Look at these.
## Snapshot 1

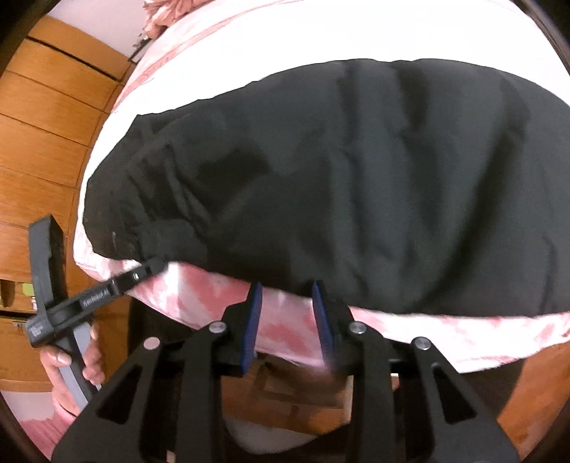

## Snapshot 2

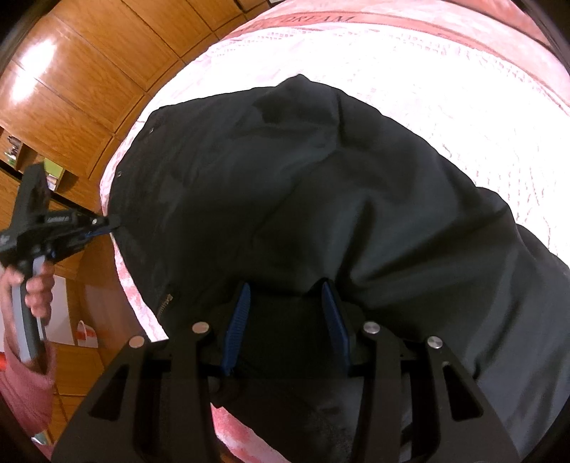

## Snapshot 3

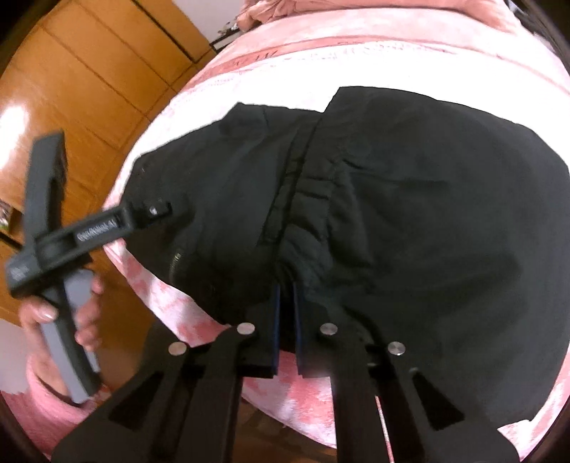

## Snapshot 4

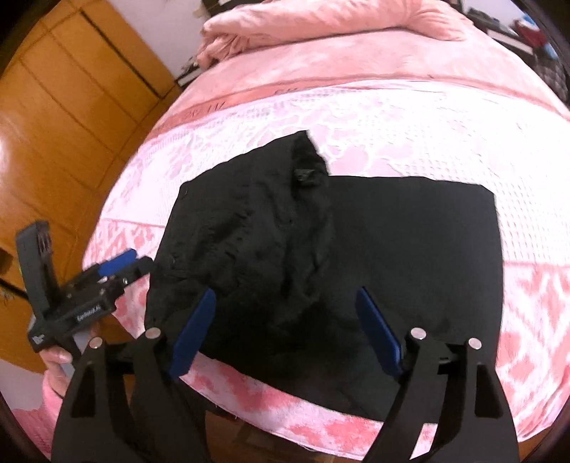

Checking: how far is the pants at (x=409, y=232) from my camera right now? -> Around 17.6 centimeters
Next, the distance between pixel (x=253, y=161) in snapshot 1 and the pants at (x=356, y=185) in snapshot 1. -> Around 7.8 centimeters
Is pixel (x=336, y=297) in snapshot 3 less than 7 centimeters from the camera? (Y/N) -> N
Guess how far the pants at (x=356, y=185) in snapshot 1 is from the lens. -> Around 12.8 centimeters
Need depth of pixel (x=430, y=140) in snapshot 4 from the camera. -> Around 24.2 centimeters
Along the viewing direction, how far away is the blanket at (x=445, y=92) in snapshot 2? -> Around 15.0 centimeters
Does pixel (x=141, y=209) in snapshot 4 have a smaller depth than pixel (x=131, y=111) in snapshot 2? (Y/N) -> Y
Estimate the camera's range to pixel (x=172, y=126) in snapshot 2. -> Around 22.0 centimeters
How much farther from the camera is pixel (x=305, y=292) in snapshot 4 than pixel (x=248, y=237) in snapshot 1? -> 3.7 centimeters
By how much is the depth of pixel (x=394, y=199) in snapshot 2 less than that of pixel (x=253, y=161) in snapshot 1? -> 4.7 centimeters
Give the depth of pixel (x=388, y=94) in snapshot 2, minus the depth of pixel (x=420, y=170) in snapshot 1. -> 6.7 centimeters
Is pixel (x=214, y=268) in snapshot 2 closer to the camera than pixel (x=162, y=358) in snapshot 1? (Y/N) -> N
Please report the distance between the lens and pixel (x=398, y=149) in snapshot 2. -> Around 11.8 centimeters
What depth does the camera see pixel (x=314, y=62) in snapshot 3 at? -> Around 33.9 centimeters
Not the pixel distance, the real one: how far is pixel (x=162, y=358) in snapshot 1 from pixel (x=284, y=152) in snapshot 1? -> Around 14.4 centimeters
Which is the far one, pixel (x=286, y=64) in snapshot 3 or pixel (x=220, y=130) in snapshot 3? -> Pixel (x=286, y=64) in snapshot 3
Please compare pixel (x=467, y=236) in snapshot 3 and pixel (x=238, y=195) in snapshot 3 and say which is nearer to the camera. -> Pixel (x=467, y=236) in snapshot 3
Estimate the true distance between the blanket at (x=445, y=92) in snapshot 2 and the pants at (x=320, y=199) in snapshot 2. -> Around 20.7 centimeters
